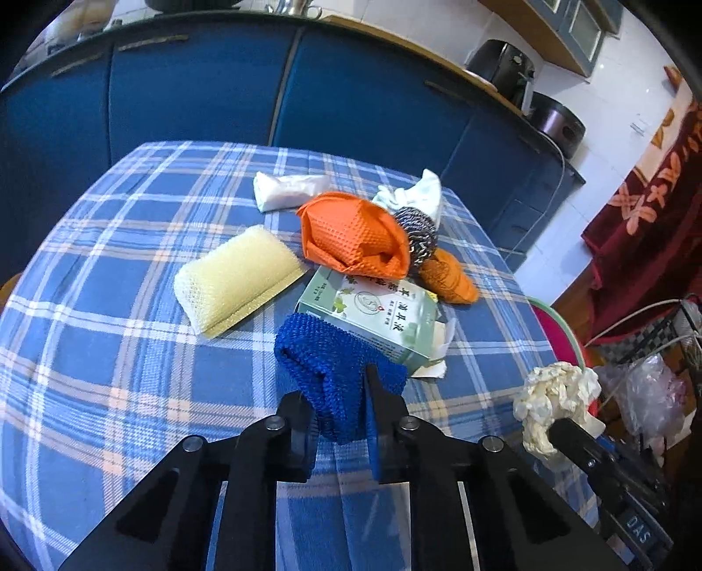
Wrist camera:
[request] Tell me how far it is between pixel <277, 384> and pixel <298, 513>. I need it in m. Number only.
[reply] 0.072
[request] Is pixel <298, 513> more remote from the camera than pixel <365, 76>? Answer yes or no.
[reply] No
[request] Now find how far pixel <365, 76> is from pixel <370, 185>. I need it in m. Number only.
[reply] 0.308
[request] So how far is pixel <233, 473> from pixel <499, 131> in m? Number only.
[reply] 0.874
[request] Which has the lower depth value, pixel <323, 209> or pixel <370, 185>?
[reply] pixel <323, 209>
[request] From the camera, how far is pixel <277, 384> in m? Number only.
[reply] 0.141
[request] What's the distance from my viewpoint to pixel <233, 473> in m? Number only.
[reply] 0.055
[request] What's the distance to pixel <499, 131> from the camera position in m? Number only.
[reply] 0.570
